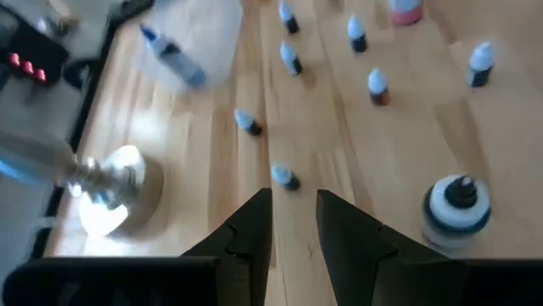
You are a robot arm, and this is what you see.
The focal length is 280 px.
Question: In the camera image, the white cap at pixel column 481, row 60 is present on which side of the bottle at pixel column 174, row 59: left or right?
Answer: right

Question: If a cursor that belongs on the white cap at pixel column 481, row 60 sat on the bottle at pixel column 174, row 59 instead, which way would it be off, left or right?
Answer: left

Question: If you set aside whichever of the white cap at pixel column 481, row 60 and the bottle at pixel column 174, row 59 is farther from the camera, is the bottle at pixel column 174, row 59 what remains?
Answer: no

